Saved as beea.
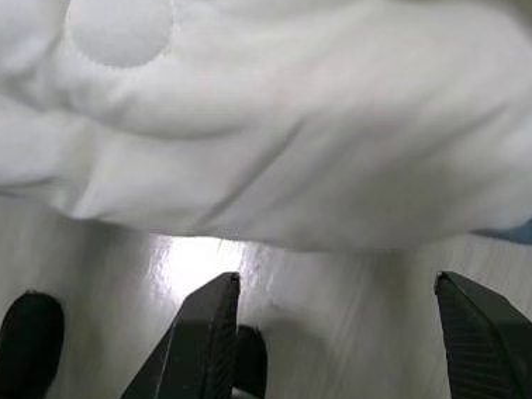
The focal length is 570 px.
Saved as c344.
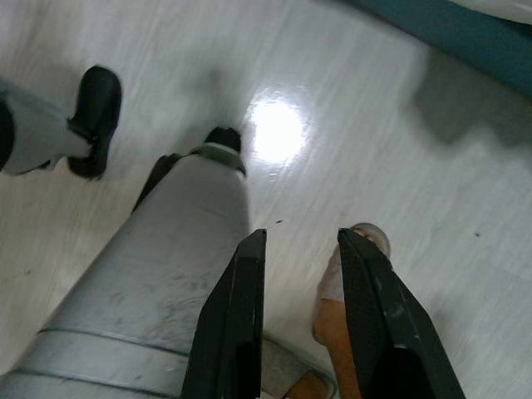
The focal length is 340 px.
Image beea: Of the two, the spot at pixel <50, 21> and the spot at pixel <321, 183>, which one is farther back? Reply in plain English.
Between the spot at pixel <50, 21> and the spot at pixel <321, 183>, the one lying at greater depth is the spot at pixel <321, 183>.
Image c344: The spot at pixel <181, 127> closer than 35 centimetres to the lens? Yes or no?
No.
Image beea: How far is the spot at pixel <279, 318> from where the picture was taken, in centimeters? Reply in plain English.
Along the camera's viewing axis, the spot at pixel <279, 318> is 59.6 centimetres out.
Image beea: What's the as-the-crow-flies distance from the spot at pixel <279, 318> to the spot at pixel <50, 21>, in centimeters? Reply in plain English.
The distance of the spot at pixel <279, 318> from the spot at pixel <50, 21> is about 46.7 centimetres.
